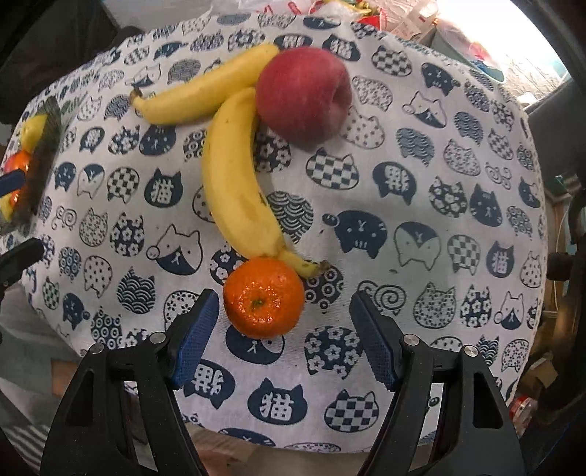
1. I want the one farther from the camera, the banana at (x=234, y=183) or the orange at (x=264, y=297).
The banana.
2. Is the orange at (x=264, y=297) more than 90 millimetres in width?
No.
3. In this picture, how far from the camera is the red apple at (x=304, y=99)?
11.2 centimetres.
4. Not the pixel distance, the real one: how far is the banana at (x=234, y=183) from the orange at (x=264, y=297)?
6.9 centimetres.
